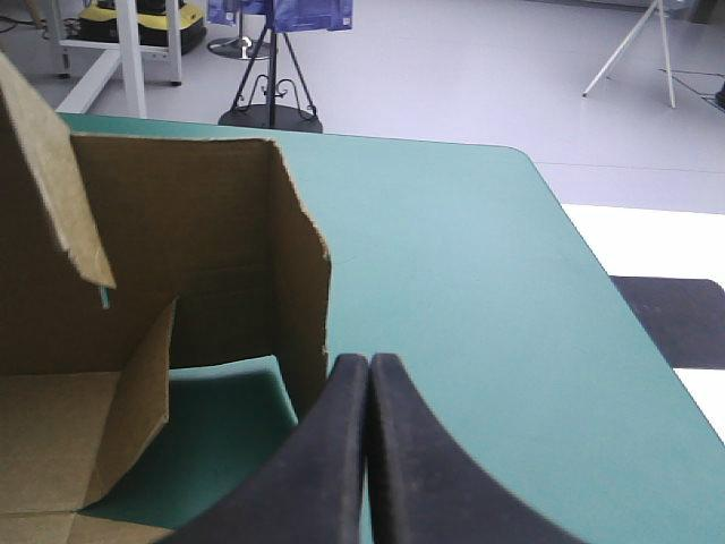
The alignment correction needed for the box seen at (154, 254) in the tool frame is 5.0 in left and 2.0 in down.
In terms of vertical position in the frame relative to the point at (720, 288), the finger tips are further down.
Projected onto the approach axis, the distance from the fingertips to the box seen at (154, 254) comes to 8.4 in.
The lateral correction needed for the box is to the left.
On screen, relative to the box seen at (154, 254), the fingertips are lower.
